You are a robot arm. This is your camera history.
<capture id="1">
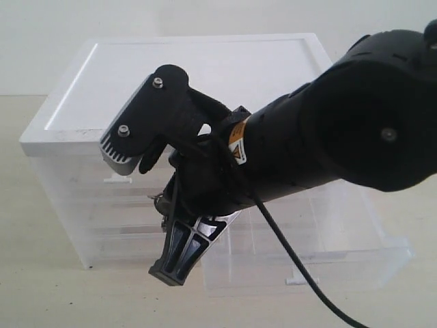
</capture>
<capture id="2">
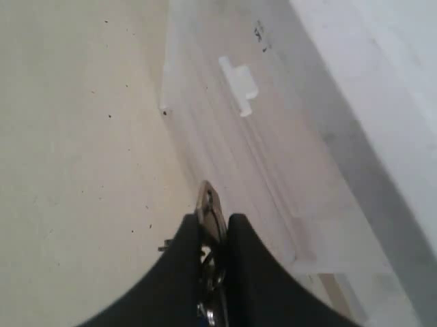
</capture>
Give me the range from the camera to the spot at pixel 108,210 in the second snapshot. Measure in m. 0.279
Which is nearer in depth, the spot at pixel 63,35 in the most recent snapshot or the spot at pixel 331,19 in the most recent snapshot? spot at pixel 331,19 in the most recent snapshot
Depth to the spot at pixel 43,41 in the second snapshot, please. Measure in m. 0.325
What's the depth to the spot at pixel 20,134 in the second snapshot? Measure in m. 0.288
